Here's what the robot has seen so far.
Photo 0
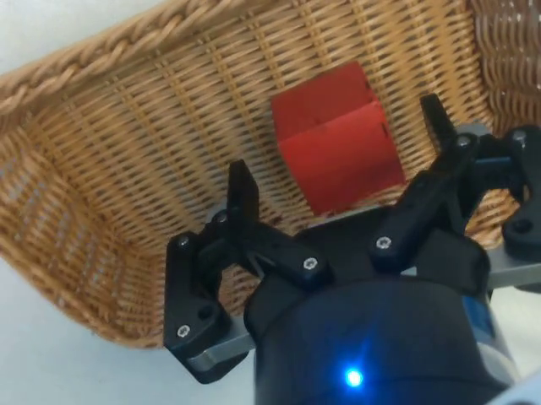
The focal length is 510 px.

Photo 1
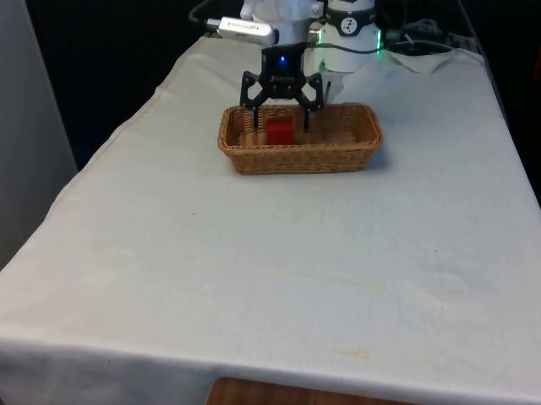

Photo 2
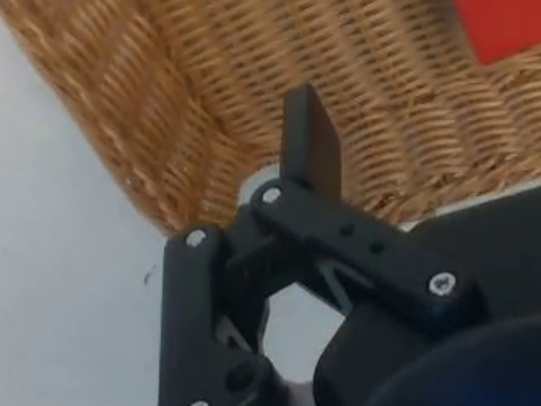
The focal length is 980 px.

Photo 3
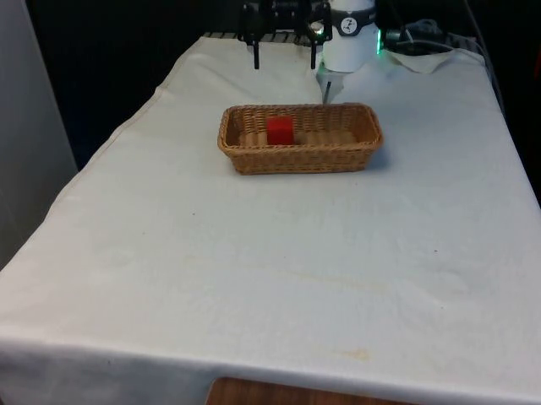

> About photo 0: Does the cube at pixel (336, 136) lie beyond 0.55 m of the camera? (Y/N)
N
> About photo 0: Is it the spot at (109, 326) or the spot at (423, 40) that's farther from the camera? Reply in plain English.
The spot at (109, 326) is further away.
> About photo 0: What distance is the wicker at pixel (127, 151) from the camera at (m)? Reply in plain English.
0.291 m from the camera.
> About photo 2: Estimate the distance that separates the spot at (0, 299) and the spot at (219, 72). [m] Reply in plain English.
Just about 0.197 m.
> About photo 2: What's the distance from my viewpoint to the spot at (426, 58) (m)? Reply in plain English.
It's about 0.436 m away.
